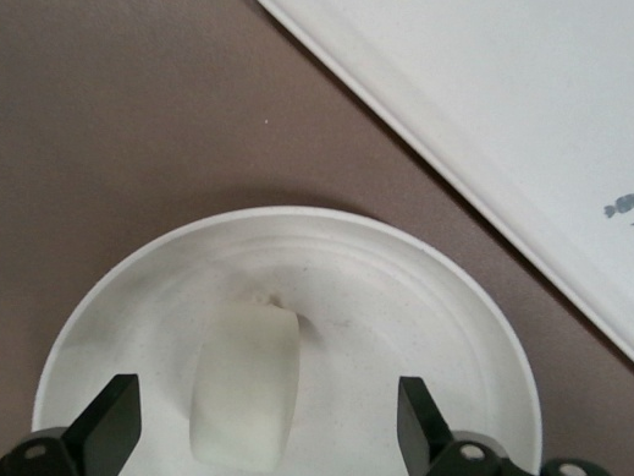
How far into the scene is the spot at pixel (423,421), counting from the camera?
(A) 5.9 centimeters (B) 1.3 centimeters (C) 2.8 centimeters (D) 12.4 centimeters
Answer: (D) 12.4 centimeters
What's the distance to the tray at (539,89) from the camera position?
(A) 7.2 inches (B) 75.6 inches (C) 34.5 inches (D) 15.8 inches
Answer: (A) 7.2 inches
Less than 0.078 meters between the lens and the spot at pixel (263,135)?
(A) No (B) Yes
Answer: (A) No
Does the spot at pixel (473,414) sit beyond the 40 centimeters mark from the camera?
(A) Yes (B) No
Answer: (B) No
